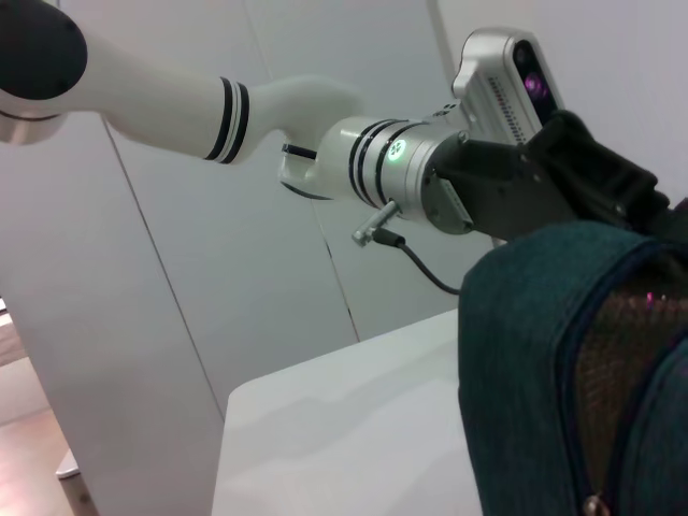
1. Work out which of the spot at column 543, row 165 and the spot at column 39, row 185 is closer to the camera.
spot at column 543, row 165
2. Would you say the spot at column 479, row 24 is behind the spot at column 16, row 85, depth-wise, from the camera's view?
yes
3. How far would I have to move to get from the spot at column 405, row 114 to the spot at column 435, row 84 in a straight line in feet? Digits only.
0.3
4. Tell me the distance from the viewpoint to the spot at column 232, row 357. Measure in feet. Digits only.
5.1
5. What distance separates the spot at column 405, row 114 from the camera in feet? Digits only.
4.7
